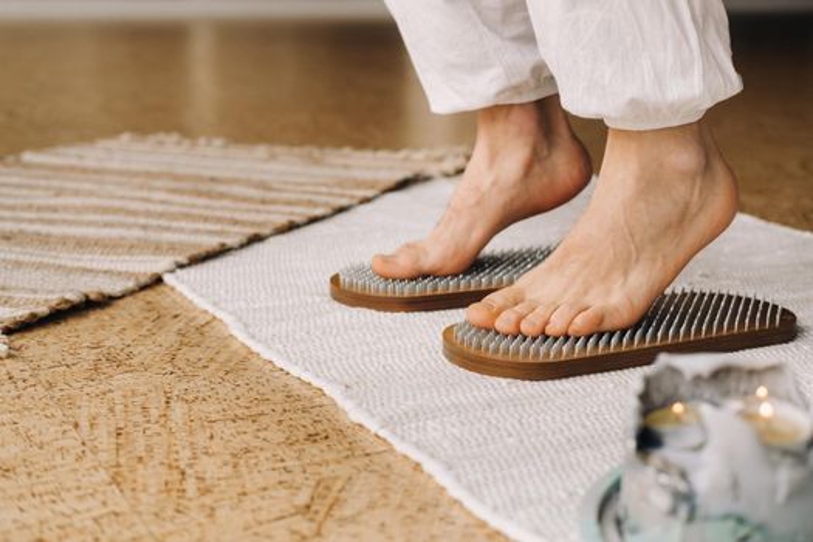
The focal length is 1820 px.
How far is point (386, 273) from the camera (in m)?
1.544
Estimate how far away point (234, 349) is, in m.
1.437
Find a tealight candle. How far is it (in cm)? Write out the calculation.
Location: (677, 425)
Endpoints: (646, 415), (705, 434)
Size in pixels = √((705 − 646)² + (434 − 415)²) = 62 px
Actual size ≈ 3.5 cm
Depth = focal length × actual size ÷ size in pixels = 1820 × 3.5 ÷ 62 = 102.7 cm
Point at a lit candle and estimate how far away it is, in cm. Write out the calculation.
Location: (778, 421)
Endpoints: (745, 401), (809, 439)
Size in pixels = √((809 − 745)² + (439 − 401)²) = 74 px
Actual size ≈ 4.2 cm
Depth = focal length × actual size ÷ size in pixels = 1820 × 4.2 ÷ 74 = 103.3 cm
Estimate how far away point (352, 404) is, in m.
1.280
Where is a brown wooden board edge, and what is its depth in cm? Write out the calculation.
Location: (610, 358)
Endpoints: (446, 358), (793, 336)
Size in pixels = √((793 − 446)² + (358 − 336)²) = 348 px
Actual size ≈ 25.6 cm
Depth = focal length × actual size ÷ size in pixels = 1820 × 25.6 ÷ 348 = 133.9 cm
